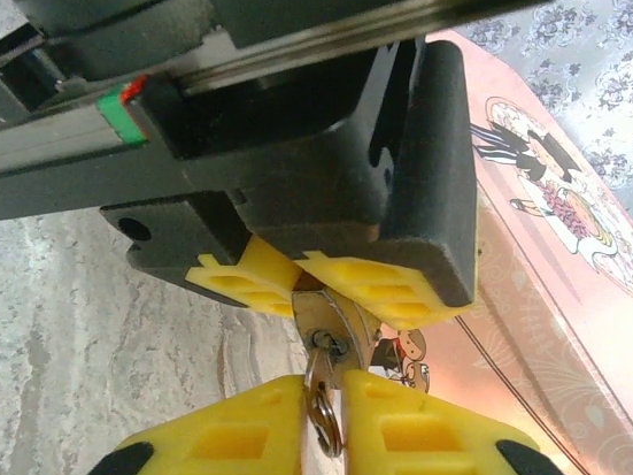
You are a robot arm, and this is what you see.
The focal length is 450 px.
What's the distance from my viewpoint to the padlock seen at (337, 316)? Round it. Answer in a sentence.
The z-distance from the camera to the padlock seen at (337, 316) is 9 centimeters.

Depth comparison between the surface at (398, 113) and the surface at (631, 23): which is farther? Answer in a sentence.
Comparing the surface at (398, 113) with the surface at (631, 23), the object at greater depth is the surface at (631, 23).

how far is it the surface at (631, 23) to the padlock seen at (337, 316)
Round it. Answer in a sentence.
Measured point to point, the surface at (631, 23) and the padlock seen at (337, 316) are 60 centimeters apart.

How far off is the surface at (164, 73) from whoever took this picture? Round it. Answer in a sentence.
The range from the camera to the surface at (164, 73) is 5 centimeters.

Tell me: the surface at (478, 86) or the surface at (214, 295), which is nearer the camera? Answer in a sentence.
Comparing the surface at (478, 86) and the surface at (214, 295), the smaller distance from the camera belongs to the surface at (214, 295).

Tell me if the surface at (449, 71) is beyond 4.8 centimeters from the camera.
Yes.

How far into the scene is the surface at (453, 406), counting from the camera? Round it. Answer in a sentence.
The depth of the surface at (453, 406) is 7 centimeters.

